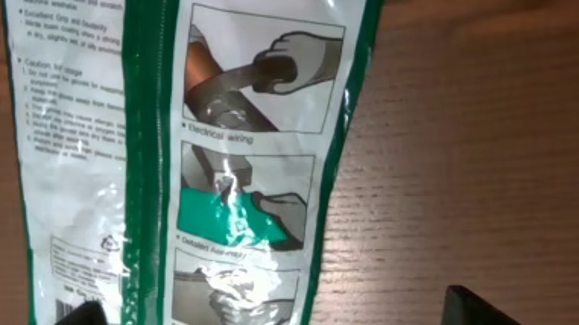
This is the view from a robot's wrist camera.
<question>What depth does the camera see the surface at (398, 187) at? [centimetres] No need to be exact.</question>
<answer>19 centimetres</answer>
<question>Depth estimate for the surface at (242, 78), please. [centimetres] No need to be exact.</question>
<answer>16 centimetres</answer>
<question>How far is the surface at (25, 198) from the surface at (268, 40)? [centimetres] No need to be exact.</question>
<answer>13 centimetres</answer>
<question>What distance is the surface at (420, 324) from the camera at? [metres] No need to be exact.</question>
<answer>0.21 metres</answer>
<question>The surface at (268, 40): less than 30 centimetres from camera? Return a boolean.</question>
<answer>true</answer>
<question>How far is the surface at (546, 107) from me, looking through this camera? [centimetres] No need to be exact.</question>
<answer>17 centimetres</answer>
